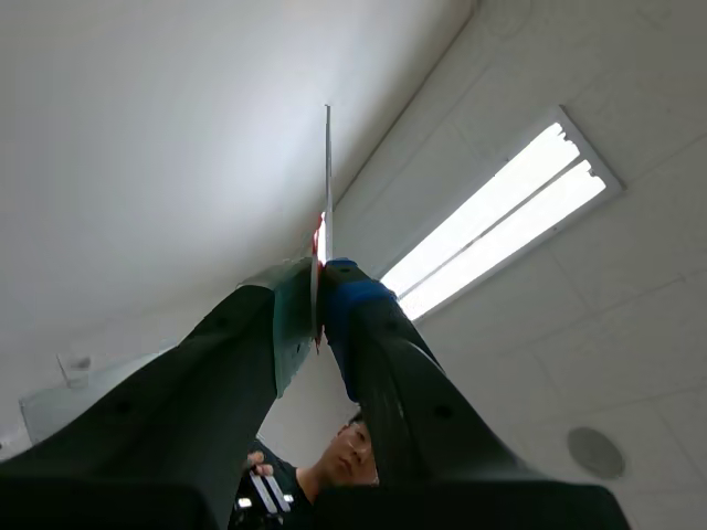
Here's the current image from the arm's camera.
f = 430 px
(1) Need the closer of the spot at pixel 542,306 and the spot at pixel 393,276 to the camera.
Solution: the spot at pixel 542,306
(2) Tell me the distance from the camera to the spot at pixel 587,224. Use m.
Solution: about 1.22 metres
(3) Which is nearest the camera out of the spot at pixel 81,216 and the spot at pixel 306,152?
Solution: the spot at pixel 81,216
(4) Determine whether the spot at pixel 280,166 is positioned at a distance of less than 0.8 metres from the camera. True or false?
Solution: false
